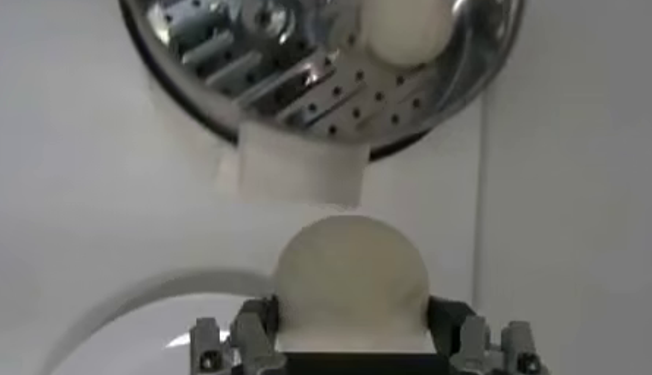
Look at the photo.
Could you work out the distance between pixel (509, 239) and pixel (378, 71)?
[a] 0.047 m
[b] 0.242 m
[c] 0.140 m
[d] 0.081 m
Answer: b
depth check: pixel (145, 47) vs pixel (378, 71), which is farther
[a] pixel (378, 71)
[b] pixel (145, 47)
Answer: a
Quick check: how far is pixel (104, 208) from pixel (145, 47)?
[a] 0.187 m
[b] 0.361 m
[c] 0.097 m
Answer: a
Work out how far pixel (169, 312) is from the camera's viewpoint.
[a] 0.964 m
[b] 0.290 m
[c] 0.432 m
[d] 0.646 m
Answer: c
Figure out whether pixel (509, 239) or pixel (633, 94) is nearer the camera.
[a] pixel (509, 239)
[b] pixel (633, 94)
Answer: b
Let me know whether pixel (649, 242) is farther from the camera than 0.69 m.
[a] No
[b] Yes
Answer: a
Say the depth of pixel (104, 208).
[a] 0.453 m
[b] 0.290 m
[c] 0.710 m
[d] 1.111 m
Answer: a
